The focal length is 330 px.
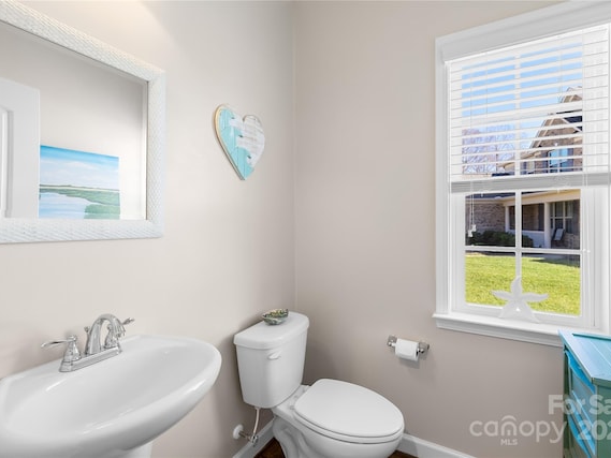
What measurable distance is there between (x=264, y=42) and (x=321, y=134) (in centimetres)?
58

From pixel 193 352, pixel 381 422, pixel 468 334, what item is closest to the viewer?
pixel 193 352

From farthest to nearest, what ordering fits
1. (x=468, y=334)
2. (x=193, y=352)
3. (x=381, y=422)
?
(x=468, y=334) → (x=381, y=422) → (x=193, y=352)

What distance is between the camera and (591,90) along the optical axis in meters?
1.38

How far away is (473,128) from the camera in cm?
162

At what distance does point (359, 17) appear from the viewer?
1.84 m

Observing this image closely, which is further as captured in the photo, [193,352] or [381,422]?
[381,422]

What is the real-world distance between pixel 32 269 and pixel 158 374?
489mm

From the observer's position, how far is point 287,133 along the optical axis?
2014 millimetres

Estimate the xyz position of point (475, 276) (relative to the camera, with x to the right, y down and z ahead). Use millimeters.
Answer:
(870, 242, 1664)

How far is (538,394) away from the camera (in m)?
1.43

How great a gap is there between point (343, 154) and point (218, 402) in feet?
4.68

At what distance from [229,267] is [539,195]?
1511 mm

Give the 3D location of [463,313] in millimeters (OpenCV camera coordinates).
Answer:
(811, 435, 1668)

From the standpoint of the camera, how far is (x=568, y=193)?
1458mm

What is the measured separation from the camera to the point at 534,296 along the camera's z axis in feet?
4.96

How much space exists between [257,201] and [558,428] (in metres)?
1.74

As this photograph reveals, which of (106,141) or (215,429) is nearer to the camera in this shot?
(106,141)

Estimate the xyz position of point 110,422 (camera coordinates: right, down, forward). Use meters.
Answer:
(-0.41, 0.40, 0.70)

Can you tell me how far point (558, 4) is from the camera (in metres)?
1.37

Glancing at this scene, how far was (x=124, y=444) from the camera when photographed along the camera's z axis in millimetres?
712

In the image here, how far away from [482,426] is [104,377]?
1.63 metres

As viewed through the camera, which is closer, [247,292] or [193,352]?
[193,352]
